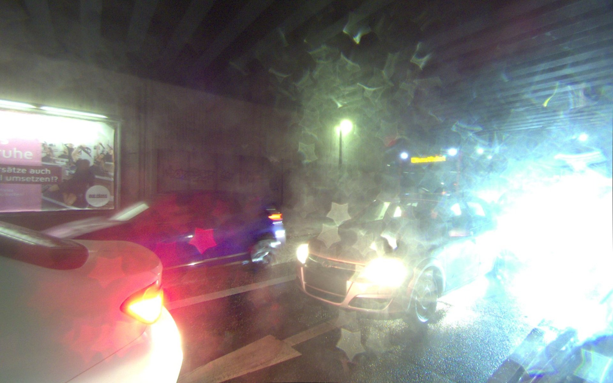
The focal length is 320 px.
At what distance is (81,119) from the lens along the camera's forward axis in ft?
29.7

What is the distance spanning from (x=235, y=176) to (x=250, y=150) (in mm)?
1262

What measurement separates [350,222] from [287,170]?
378 inches

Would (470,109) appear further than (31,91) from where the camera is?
Yes

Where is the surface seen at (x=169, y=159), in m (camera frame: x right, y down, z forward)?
(-4.53, -0.94, 10.81)

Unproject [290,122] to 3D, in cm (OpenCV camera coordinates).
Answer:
(-55, -284, 1431)

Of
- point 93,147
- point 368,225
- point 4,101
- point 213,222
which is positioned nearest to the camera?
point 368,225

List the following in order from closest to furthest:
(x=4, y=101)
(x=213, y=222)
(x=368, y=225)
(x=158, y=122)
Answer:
(x=368, y=225), (x=213, y=222), (x=4, y=101), (x=158, y=122)

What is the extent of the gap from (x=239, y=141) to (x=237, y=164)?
2.92ft

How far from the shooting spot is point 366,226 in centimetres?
451

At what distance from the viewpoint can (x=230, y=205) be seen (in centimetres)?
560

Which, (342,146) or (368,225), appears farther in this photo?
(342,146)

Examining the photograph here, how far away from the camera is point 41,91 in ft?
27.9

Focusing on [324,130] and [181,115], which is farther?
[324,130]

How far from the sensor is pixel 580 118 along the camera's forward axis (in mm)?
16978

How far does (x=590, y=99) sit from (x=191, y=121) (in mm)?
16340

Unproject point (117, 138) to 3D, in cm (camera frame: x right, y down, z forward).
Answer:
(-560, -144, 960)

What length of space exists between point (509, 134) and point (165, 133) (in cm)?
2224

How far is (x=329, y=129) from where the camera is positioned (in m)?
16.1

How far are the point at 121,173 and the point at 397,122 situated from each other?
15402 millimetres

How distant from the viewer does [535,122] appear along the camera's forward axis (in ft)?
59.5

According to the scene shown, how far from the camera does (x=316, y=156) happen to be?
15488mm

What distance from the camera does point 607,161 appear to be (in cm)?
5149
